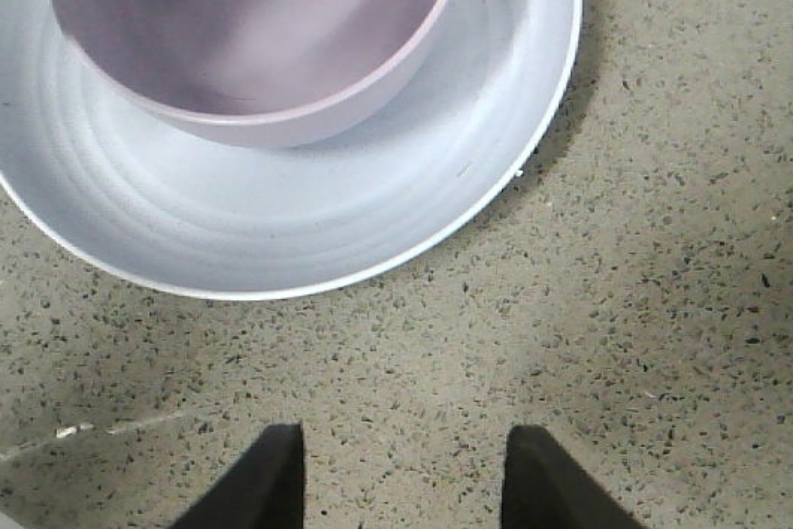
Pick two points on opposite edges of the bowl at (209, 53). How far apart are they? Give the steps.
True size ≈ 10.1 cm
Endpoints: (82, 53), (426, 53)
Size in the image = 426 - 82 = 344 px
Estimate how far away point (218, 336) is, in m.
0.26
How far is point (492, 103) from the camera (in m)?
0.27
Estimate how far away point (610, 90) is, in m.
0.28
